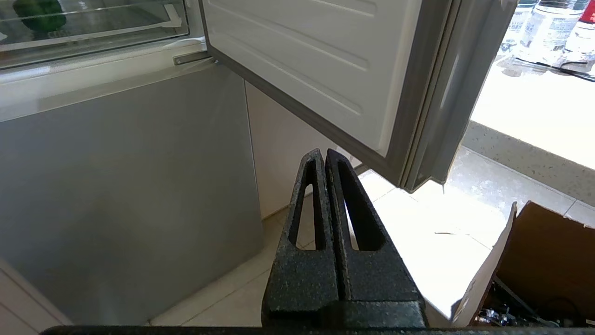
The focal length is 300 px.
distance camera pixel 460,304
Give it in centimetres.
That's 100.9 centimetres.
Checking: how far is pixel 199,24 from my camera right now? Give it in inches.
Pixel 199,24 sits about 25.1 inches away.
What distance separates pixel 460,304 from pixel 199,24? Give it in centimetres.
Roughly 114.5 centimetres.
